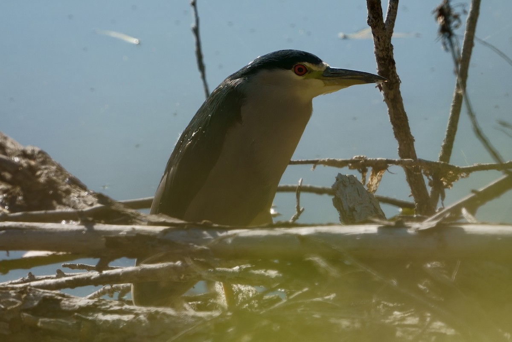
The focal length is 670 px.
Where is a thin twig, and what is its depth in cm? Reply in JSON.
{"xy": [87, 267], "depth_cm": 88.6}
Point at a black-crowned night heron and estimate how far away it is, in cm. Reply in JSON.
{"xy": [243, 146], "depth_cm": 103.9}
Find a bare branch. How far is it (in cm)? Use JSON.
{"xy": [298, 205], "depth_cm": 115.3}
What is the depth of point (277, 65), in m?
1.074
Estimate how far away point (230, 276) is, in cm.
79.4
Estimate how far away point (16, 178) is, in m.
1.171
